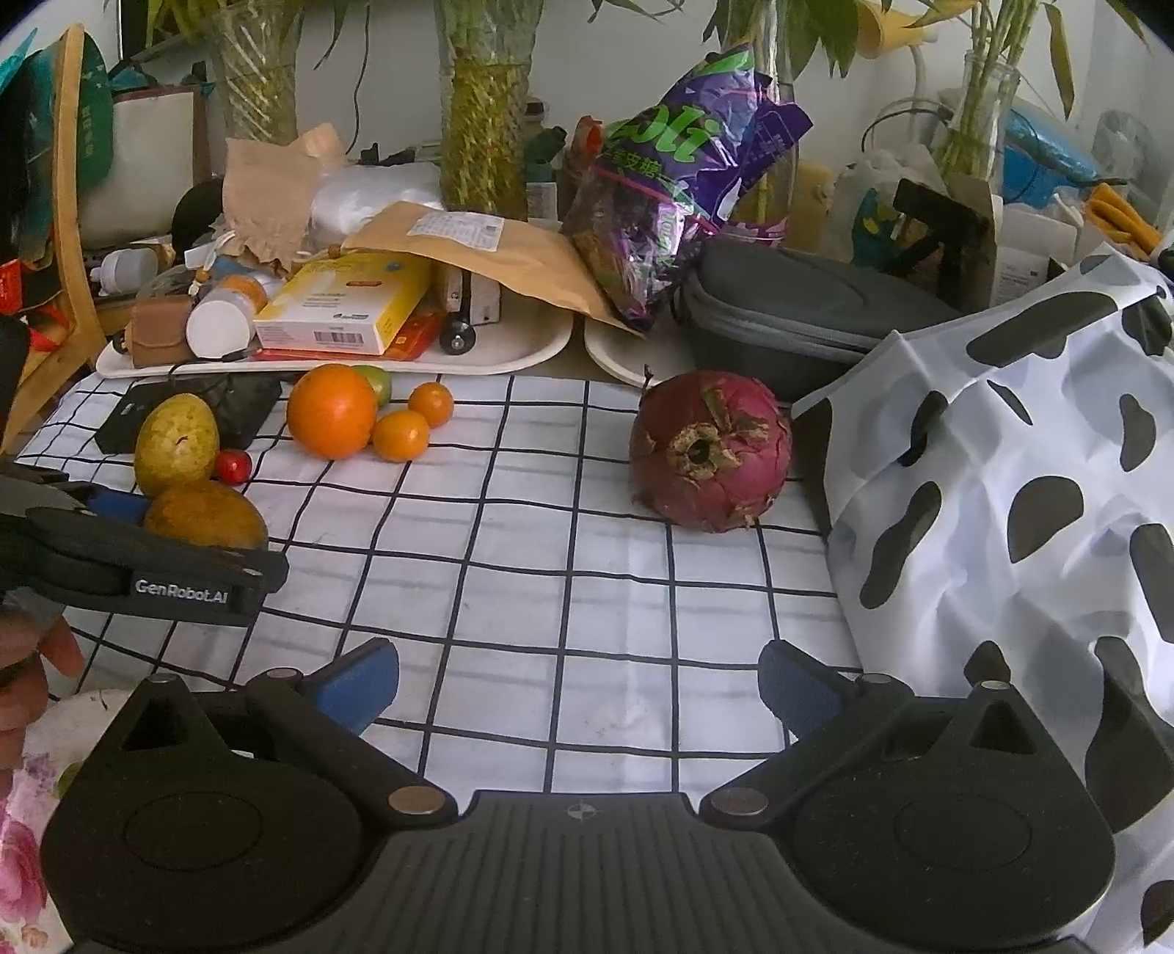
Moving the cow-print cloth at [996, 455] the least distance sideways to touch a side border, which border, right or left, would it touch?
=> right
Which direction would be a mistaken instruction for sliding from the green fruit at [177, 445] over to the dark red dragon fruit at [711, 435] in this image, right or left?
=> left
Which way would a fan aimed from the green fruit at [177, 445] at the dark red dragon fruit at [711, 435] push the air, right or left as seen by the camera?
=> right
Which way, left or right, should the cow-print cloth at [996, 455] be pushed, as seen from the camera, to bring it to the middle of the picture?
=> left
